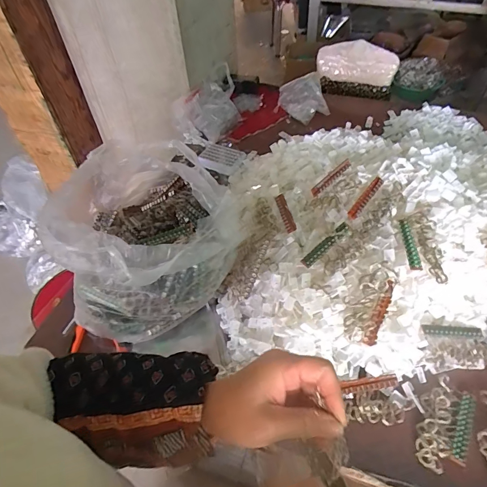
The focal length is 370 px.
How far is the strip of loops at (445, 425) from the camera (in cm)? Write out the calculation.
Edges: (446, 375), (435, 473)
Real size ≈ 16.7 cm
Size in the image = √((446 - 435)² + (473 - 375)²) = 99 px
Depth = focal length · real size / size in the image = 370 · 16.7 / 99 = 62.4 cm
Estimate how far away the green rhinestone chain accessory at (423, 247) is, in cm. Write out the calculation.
Edges: (418, 211), (438, 283)
Real size ≈ 14.3 cm
Size in the image = √((438 - 418)² + (283 - 211)²) = 75 px
Depth = focal length · real size / size in the image = 370 · 14.3 / 75 = 70.5 cm
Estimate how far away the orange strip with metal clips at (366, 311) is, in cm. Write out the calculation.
Edges: (382, 268), (354, 341)
Real size ≈ 14.2 cm
Size in the image = √((382 - 354)² + (341 - 268)²) = 78 px
Depth = focal length · real size / size in the image = 370 · 14.2 / 78 = 67.4 cm
